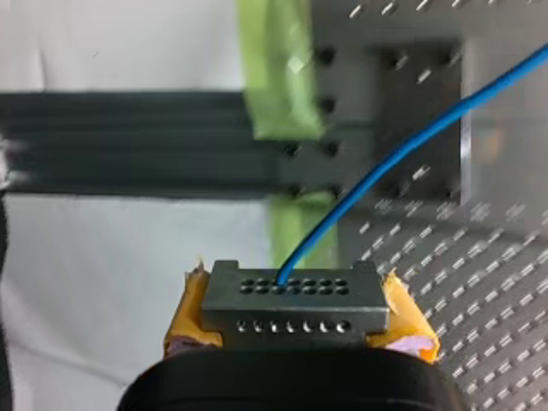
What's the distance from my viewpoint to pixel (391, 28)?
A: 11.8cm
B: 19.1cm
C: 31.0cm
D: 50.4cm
C
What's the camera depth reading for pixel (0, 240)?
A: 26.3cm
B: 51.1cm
B
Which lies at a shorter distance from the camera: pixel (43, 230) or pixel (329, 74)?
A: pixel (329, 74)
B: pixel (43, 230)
A
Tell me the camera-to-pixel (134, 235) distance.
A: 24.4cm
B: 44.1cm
B
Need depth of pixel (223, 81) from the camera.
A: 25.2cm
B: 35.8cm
B
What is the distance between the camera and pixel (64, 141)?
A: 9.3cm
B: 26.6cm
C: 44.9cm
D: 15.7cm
C
